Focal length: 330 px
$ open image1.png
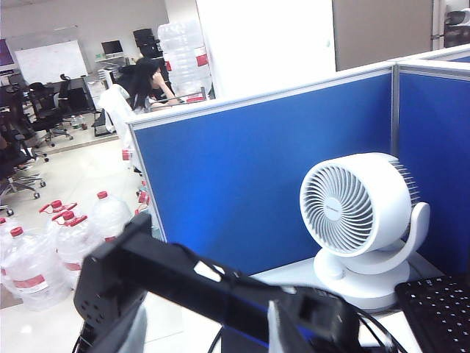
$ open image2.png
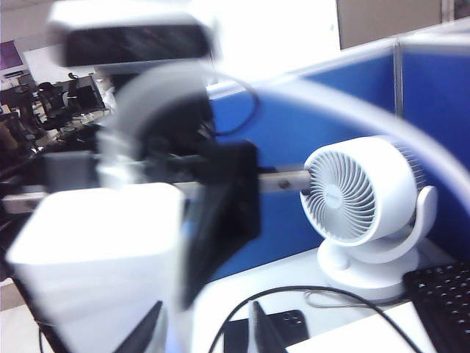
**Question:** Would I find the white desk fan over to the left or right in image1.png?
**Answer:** Right

